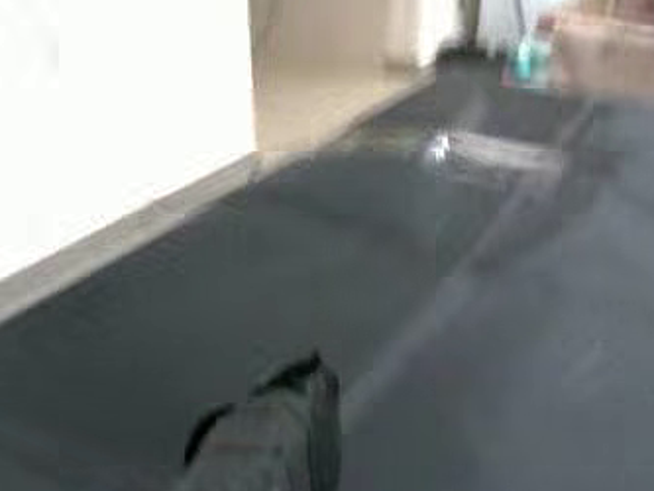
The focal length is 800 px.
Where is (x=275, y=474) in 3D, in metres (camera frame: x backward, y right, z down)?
(-0.073, -0.005, 0.021)

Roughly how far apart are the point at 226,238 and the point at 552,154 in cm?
24.8

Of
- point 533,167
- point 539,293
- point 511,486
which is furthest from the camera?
point 533,167

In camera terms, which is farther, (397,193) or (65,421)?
(397,193)

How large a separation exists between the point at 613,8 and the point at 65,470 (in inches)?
38.70

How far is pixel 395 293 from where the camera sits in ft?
1.128

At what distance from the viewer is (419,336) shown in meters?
0.312

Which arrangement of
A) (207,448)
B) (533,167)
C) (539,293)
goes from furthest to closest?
1. (533,167)
2. (539,293)
3. (207,448)

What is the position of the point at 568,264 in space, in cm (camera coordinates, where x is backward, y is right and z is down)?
(-37.8, 11.8, 0.9)

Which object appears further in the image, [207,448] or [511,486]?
[511,486]

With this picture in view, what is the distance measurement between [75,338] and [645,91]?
2.902 ft

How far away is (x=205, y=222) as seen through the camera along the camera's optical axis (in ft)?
1.322

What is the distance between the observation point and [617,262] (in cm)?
38.1

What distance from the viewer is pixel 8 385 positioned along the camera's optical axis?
0.276m

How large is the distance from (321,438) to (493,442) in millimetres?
174

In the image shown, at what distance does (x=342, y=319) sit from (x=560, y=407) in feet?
0.315

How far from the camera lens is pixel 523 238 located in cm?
40.2

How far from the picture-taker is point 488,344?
309 millimetres

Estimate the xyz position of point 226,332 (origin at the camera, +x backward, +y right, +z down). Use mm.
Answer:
(-312, -38, 34)

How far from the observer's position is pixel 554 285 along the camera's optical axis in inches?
14.02

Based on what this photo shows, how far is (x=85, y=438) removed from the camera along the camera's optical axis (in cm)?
25.2

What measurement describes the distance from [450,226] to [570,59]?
2.323ft

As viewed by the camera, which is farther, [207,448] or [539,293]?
[539,293]
